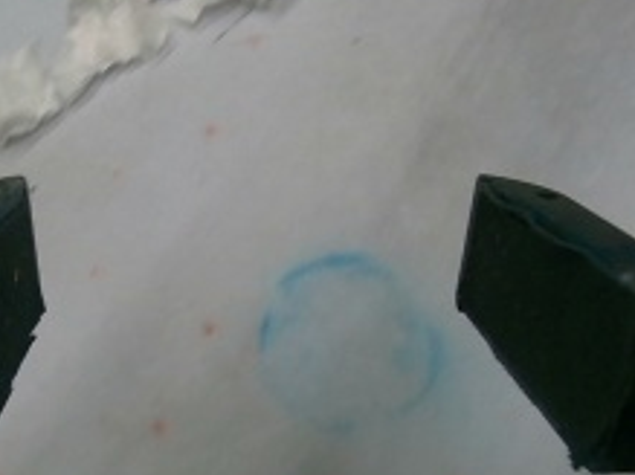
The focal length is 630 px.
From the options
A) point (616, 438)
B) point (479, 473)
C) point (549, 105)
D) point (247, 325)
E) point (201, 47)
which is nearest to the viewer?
point (616, 438)

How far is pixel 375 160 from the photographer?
0.635 ft

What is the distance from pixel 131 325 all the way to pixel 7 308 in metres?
0.079

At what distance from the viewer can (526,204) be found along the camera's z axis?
0.339 ft

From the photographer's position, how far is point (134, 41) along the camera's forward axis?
22.9 centimetres

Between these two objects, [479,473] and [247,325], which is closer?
[479,473]

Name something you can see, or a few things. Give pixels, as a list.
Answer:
- blue ring stain (349, 343)

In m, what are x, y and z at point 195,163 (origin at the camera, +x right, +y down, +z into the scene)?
(-0.039, -0.024, 0.199)

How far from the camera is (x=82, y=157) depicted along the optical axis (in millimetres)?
206

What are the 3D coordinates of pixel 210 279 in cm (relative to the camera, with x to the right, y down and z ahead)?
(-3.1, 1.2, 17.6)

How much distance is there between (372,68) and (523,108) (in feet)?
0.160

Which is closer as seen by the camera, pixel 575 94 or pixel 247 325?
pixel 247 325

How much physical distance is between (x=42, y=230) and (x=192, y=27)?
0.323ft

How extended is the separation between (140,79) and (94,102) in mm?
19

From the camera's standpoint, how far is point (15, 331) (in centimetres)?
9.5

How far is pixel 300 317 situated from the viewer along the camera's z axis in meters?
0.167

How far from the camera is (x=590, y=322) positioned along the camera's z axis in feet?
0.290

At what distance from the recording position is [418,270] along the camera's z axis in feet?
0.565
